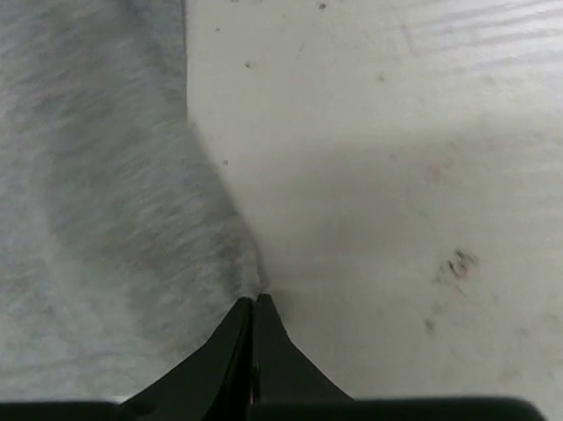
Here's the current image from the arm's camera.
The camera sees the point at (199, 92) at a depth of 150 millimeters.
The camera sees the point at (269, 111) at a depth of 144 millimeters.
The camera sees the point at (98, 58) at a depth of 159 millimeters.
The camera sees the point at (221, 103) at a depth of 148 millimeters.
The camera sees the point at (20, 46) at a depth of 168 millimeters.
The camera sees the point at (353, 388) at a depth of 150 millimeters.
